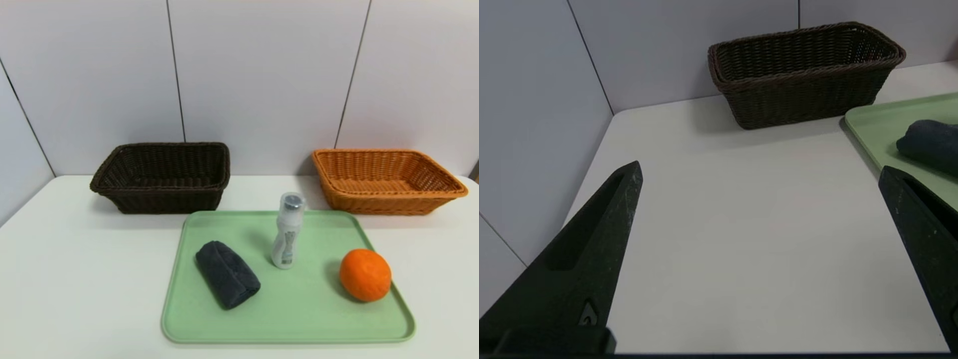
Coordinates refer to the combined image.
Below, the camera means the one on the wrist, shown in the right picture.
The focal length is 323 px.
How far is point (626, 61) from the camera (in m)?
0.627
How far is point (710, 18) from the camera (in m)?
0.590
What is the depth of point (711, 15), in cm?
58.8
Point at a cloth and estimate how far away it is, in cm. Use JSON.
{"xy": [957, 151], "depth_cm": 37.9}
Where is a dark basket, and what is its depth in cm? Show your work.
Location: (803, 72)
Opposite edges: (718, 88), (905, 57)
Span in the image = √((905 - 718)² + (88 - 57)²) = 190 px
Actual span ≈ 28.0 cm
Depth = focal length · actual span / span in the image = 323 · 28.0 / 190 = 47.6 cm
